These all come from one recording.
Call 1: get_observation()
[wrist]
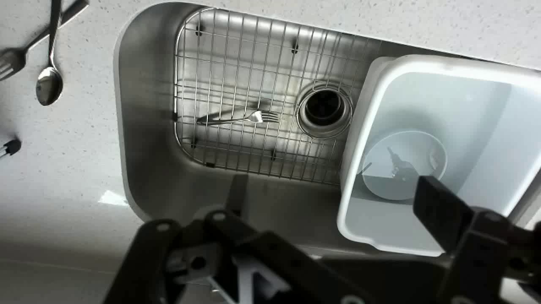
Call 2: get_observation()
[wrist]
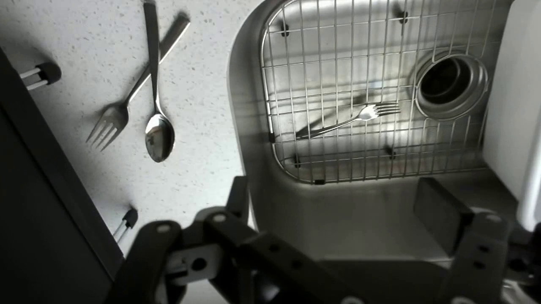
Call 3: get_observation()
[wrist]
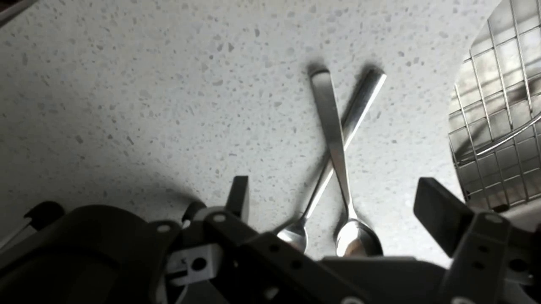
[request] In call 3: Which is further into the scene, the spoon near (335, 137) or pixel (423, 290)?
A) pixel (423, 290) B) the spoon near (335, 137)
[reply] B)
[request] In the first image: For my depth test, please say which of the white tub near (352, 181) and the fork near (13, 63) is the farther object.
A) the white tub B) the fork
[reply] A)
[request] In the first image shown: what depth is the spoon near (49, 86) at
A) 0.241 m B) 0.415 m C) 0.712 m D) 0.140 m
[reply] B)
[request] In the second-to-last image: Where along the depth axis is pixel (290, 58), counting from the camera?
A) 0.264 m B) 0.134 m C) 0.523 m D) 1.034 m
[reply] C)
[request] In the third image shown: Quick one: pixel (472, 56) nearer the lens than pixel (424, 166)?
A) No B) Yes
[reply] A)
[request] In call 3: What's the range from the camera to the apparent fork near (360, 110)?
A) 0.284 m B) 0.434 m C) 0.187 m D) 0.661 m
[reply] C)
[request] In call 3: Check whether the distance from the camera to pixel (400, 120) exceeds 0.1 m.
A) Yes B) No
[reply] A)
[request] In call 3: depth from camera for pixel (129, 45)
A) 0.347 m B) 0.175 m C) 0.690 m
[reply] B)
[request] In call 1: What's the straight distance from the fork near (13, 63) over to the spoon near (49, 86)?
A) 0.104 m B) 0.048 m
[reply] B)
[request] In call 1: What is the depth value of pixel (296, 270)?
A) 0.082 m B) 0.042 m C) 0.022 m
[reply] A)
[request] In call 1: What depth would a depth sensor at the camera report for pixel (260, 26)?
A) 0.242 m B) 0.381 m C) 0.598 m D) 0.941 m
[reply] C)
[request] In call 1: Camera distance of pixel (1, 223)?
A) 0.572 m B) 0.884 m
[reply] A)
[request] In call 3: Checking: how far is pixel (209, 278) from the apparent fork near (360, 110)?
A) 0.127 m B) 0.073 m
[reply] A)
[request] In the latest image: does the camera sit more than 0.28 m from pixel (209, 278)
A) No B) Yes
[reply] A)
